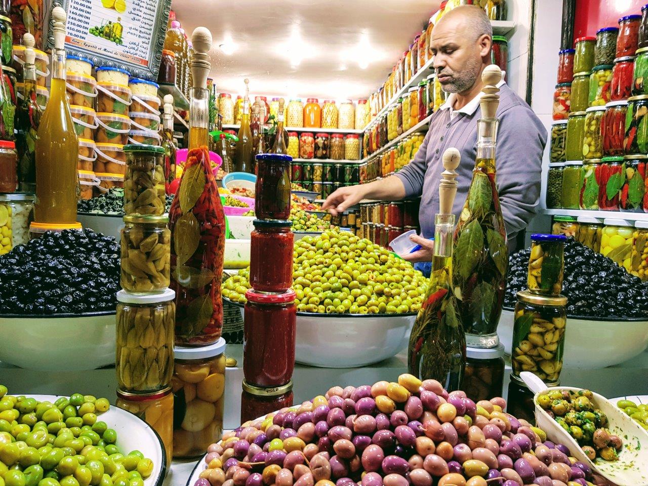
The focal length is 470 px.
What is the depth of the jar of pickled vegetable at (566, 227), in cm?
235.0
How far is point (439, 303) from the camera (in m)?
0.737
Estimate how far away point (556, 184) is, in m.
2.662
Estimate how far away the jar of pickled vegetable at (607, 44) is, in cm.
218.6
